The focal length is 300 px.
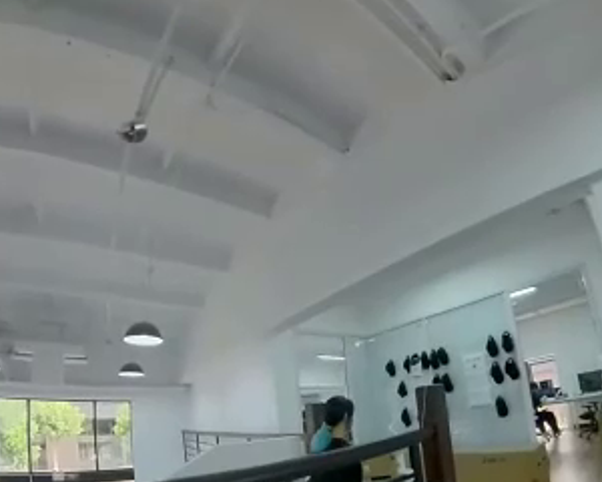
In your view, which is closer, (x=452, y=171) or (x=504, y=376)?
(x=452, y=171)

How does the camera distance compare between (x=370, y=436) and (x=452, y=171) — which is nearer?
(x=452, y=171)

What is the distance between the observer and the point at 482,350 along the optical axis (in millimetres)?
3034

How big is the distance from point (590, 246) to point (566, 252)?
0.925 feet

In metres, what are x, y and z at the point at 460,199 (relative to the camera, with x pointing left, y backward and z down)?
(-0.957, -1.762, -0.302)

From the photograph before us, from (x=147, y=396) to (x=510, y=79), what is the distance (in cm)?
753.2

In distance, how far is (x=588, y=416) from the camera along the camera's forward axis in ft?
10.602

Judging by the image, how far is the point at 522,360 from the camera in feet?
8.577

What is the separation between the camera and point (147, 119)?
3009 millimetres

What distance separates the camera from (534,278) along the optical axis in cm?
282.0

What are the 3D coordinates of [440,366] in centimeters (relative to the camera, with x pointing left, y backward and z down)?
(-179.3, -344.0, 160.0)

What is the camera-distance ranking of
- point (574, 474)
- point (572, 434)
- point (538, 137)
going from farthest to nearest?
point (572, 434) > point (574, 474) > point (538, 137)

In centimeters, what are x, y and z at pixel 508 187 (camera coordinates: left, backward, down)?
(-112.2, -149.8, -37.0)

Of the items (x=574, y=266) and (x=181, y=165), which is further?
(x=181, y=165)

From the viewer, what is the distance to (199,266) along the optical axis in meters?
4.852

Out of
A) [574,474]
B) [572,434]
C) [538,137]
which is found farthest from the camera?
[572,434]

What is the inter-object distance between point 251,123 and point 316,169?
0.817 meters

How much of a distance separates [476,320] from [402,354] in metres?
1.291

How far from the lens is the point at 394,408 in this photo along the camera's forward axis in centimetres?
384.3

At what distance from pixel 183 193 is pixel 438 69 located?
300.9cm

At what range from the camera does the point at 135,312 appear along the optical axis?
230.47 inches

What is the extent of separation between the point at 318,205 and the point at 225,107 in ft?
4.062

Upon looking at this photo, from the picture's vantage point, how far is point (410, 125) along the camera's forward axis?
7.893 ft
